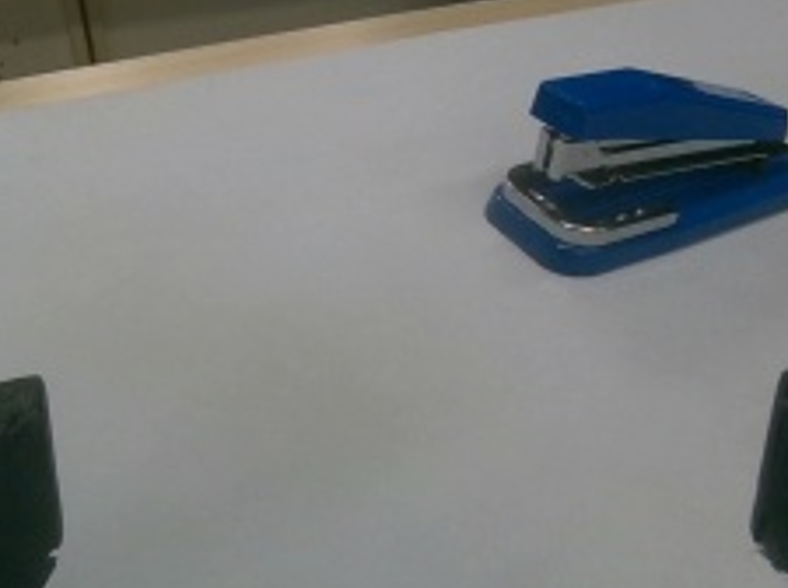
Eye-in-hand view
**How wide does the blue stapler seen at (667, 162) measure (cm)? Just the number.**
6.6

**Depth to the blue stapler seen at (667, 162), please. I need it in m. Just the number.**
0.279

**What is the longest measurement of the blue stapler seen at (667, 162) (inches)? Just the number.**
4.7

